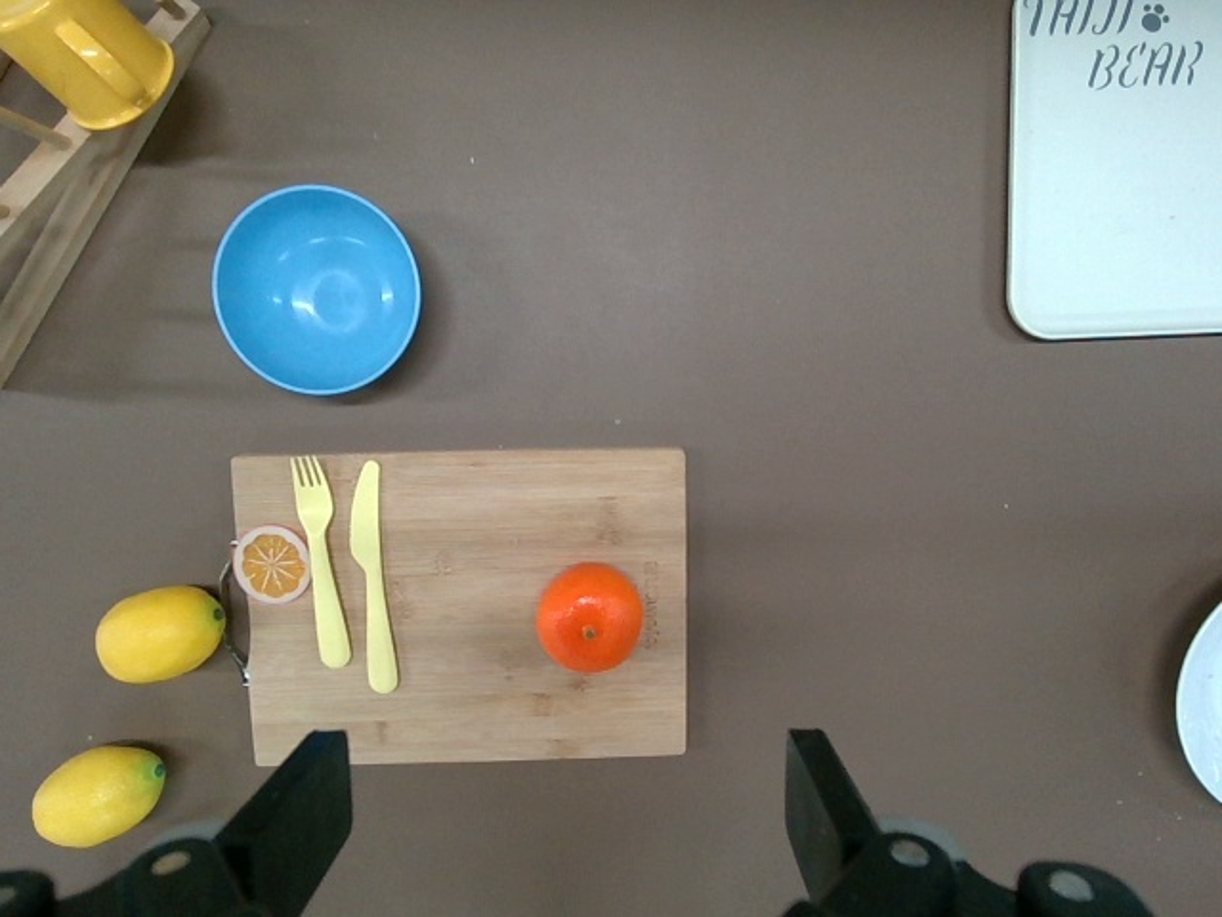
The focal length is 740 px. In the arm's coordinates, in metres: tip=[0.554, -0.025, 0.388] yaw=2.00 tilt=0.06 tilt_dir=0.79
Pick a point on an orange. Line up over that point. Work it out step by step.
Orange: at (592, 610)
Where the gripper would land: (591, 475)
Error right in the image ≈ 0.000 m
Error up in the image ≈ -0.082 m
Image right, in the arm's axes = (cos(yaw), sin(yaw)) = (cos(2.00), sin(2.00)) = (-0.416, 0.909)
Image up, in the arm's axes = (-sin(yaw), cos(yaw)) = (-0.909, -0.416)
Move = error right · image right + error up · image up = 0.000 · (-0.416, 0.909) + (-0.082) · (-0.909, -0.416) = (0.075, 0.034) m
Goal = tip + move = (0.554, -0.025) + (0.075, 0.034) = (0.629, 0.009) m
Length of the move = √(0.075² + 0.034²) = 0.082 m
Lined up before moving (within 0.02 m)? 0.082 ≥ 0.02, so no
